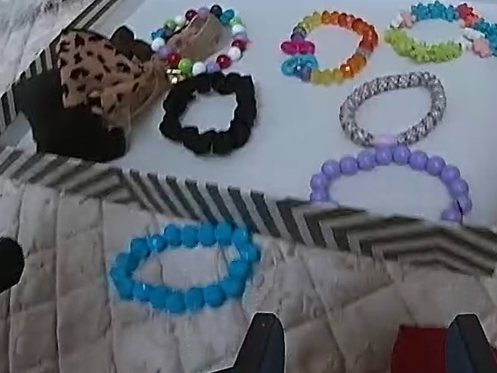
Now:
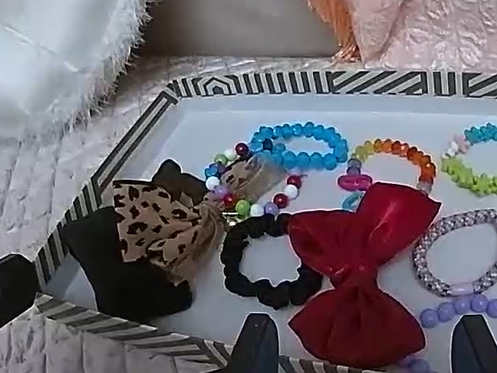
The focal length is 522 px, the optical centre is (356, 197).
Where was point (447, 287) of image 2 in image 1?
[370, 137]
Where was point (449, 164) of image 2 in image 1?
[391, 35]
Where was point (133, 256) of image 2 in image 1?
[73, 101]
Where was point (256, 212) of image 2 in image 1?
[197, 70]
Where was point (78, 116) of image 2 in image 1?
[50, 0]
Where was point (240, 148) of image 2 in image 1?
[190, 15]
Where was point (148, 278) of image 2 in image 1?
[87, 127]
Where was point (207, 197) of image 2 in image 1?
[153, 56]
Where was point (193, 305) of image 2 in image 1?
[127, 154]
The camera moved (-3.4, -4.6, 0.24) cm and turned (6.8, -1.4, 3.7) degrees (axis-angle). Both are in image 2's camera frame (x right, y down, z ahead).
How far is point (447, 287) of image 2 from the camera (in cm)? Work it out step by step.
Same point in image 1: (370, 137)
Lens distortion: small
Corrected for the turn = (370, 137) rotated by (-6.8, 1.4, -3.7) degrees = (381, 198)
Shift in y = 198 - 287 = -89 px
Pixels from centre = 198 - 197 = 1 px
Depth = (focal length · move down - pixels from centre · move ahead) / shift = (522 · (-4.6) - 1 · 0.24) / (-89) = (-2401.2 - 0.24) / (-89) = -2401.44 / (-89) = 27.0 cm
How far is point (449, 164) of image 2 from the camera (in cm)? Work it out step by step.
Same point in image 1: (391, 35)
Lens distortion: too large to triangulate
Depth ≈ 33.4 cm
